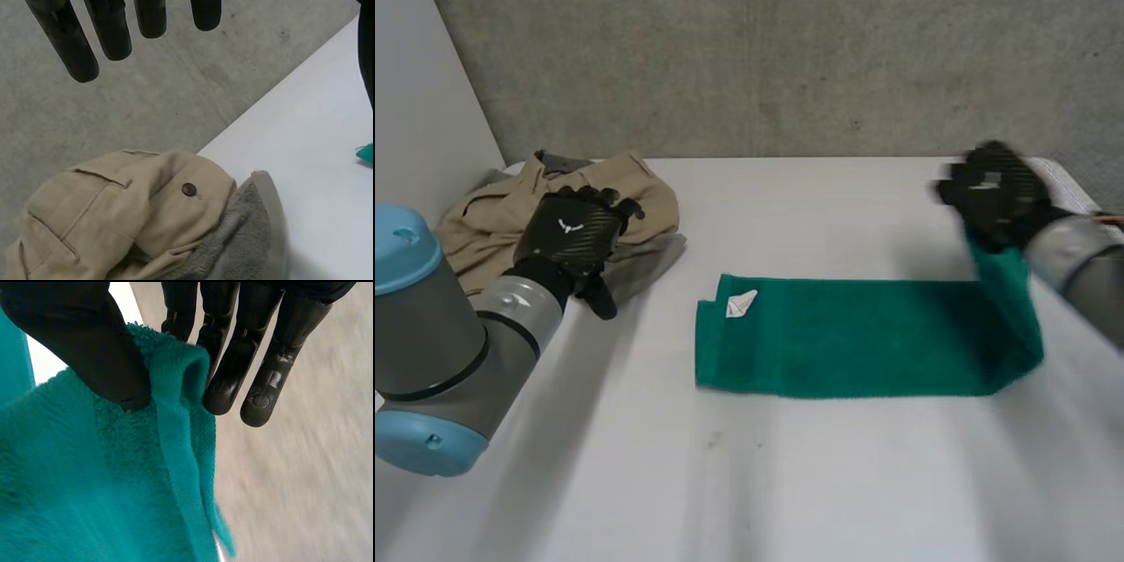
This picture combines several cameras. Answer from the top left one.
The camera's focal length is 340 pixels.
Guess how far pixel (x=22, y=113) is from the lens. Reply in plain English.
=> In camera coordinates, pixel (x=22, y=113) has a depth of 23.6in.
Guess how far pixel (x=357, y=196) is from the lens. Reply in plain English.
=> In camera coordinates, pixel (x=357, y=196) has a depth of 11.0in.
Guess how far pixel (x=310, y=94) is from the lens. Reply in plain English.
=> In camera coordinates, pixel (x=310, y=94) has a depth of 21.2in.
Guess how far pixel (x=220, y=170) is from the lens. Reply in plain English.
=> In camera coordinates, pixel (x=220, y=170) has a depth of 15.5in.
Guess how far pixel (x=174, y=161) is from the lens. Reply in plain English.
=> In camera coordinates, pixel (x=174, y=161) has a depth of 14.7in.
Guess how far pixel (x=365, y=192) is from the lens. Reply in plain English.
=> In camera coordinates, pixel (x=365, y=192) has a depth of 10.9in.
